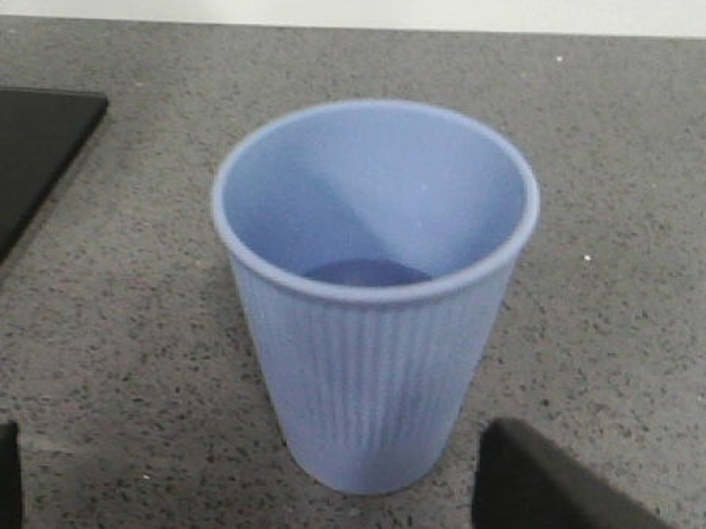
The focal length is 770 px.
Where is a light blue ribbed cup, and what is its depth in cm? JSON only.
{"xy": [350, 203], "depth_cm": 24.9}
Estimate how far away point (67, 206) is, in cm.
38.0
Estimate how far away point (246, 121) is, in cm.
41.9
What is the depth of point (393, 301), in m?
0.171
